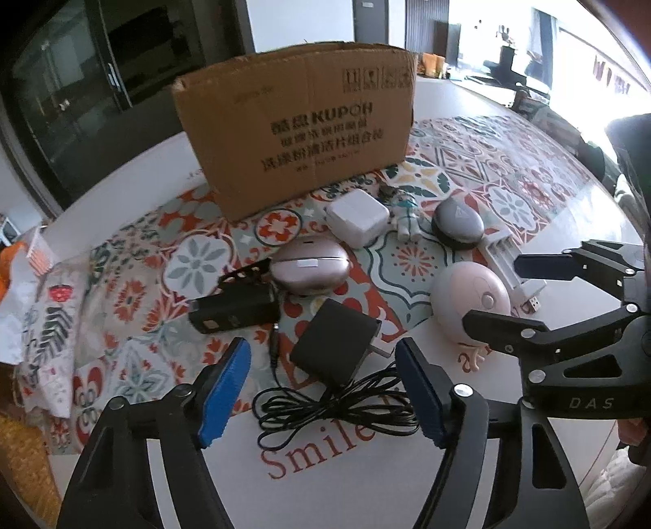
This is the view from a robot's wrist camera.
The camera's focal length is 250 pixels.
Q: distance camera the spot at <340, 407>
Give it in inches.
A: 5.3
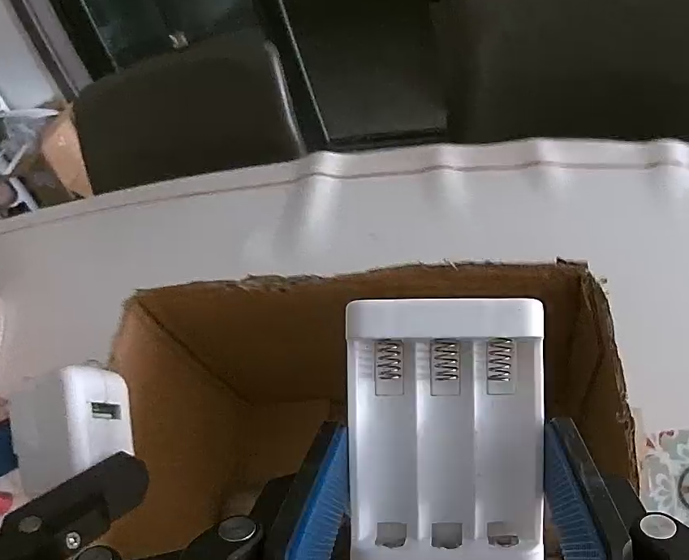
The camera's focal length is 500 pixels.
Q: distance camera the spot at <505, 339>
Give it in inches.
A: 4.4
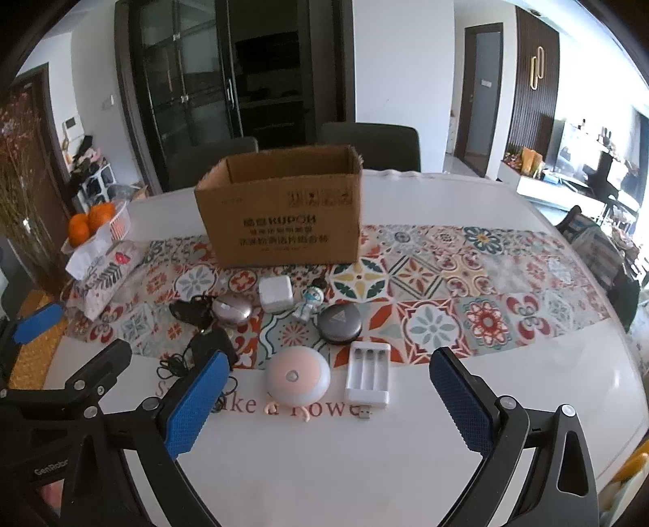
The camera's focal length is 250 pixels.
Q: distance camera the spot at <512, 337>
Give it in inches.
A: 11.1
